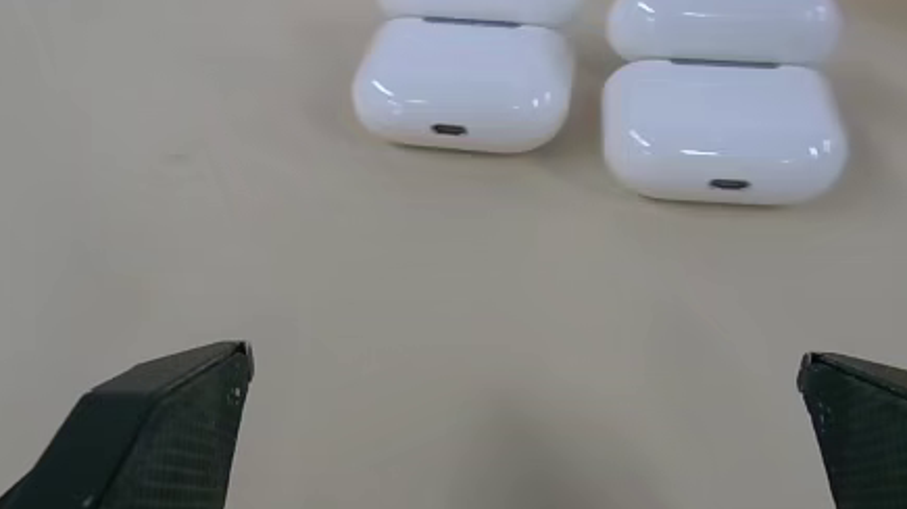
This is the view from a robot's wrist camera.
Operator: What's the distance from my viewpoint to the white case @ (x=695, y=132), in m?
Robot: The white case @ (x=695, y=132) sits about 0.171 metres away.
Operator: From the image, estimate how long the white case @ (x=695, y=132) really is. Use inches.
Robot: It's 2.0 inches long.
